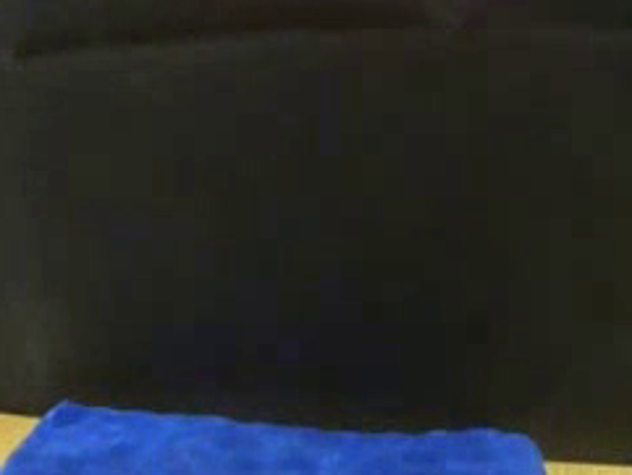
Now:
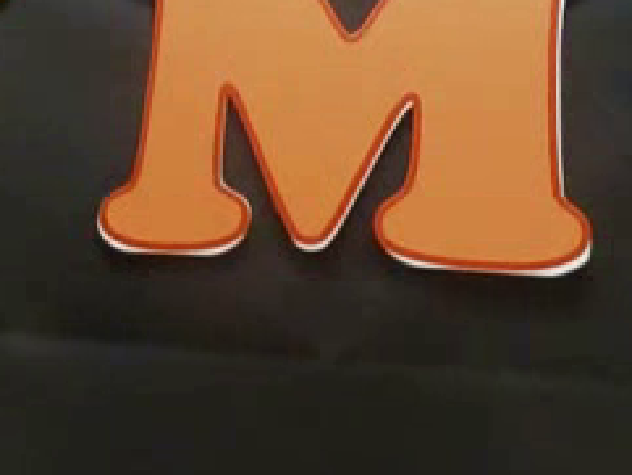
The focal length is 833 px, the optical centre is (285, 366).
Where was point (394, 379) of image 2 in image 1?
[532, 52]
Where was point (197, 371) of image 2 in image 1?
[299, 63]
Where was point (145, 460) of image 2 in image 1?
[250, 174]
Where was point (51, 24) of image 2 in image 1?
out of view
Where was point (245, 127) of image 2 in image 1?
out of view
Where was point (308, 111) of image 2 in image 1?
out of view
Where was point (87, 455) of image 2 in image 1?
[184, 177]
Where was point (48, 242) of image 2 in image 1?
out of view
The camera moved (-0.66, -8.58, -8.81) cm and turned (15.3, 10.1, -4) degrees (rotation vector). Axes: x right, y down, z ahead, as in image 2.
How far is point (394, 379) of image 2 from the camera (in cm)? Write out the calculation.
Same point in image 1: (532, 52)
Lens distortion: too large to triangulate
Depth by eye ≈ 59.4 cm
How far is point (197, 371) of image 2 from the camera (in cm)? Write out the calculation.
Same point in image 1: (299, 63)
Lens distortion: too large to triangulate
Depth by eye ≈ 62.4 cm
